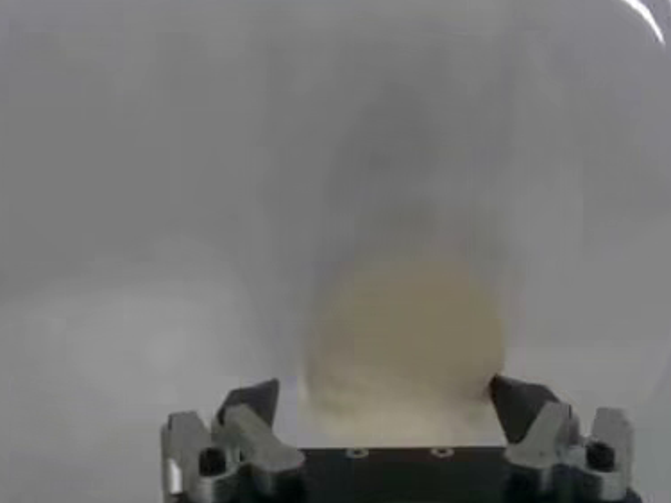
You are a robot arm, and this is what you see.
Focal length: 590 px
How far does point (231, 267) lie from the point of view of this shot?
Answer:
0.223 m
Point (455, 247) to point (83, 258), how far?
Answer:
0.142 m
Please estimate how far point (249, 287) lies from point (634, 58).
Answer:
0.180 m
Need depth of point (571, 101) from the camera.
Answer:
0.239 m
In the actual world, point (331, 332) is how far from point (571, 101)?
Answer:
0.136 m
Let me know the depth of point (331, 332).
Answer:
0.233 m
What is the distance between the camera and point (634, 58)?
Answer:
0.235 m
